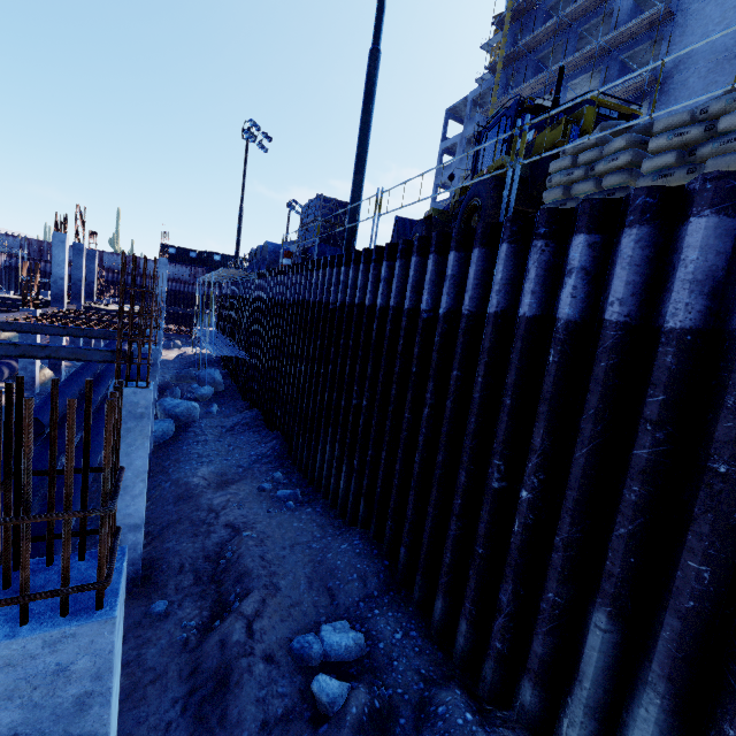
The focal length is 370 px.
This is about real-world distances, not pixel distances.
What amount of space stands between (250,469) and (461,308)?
860 centimetres

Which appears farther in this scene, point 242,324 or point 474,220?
point 242,324

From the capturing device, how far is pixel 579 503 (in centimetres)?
371

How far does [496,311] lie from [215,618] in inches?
249

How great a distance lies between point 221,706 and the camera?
4.38m

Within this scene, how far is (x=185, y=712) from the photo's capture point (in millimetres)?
4500

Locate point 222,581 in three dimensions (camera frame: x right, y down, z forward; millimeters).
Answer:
(-2600, 3813, 6578)

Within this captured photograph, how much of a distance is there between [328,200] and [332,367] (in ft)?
24.8

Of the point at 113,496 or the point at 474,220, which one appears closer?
the point at 113,496

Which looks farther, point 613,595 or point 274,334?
point 274,334

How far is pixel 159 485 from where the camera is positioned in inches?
411

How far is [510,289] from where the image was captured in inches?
185

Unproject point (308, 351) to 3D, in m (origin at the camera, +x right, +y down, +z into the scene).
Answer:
(-1.77, -0.50, 10.98)

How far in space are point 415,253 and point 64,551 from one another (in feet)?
19.3

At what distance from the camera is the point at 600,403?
3572 mm

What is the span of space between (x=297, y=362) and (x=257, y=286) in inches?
295

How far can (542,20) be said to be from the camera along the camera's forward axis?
32.9 meters

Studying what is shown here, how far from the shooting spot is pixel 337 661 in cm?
491

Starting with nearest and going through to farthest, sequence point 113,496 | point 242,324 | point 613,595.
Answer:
point 113,496
point 613,595
point 242,324

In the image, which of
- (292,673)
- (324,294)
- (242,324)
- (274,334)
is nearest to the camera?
(292,673)

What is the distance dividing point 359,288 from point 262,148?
26.8 meters

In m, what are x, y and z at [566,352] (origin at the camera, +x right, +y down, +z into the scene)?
(2.12, -0.17, 3.94)

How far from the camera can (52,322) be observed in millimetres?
15352
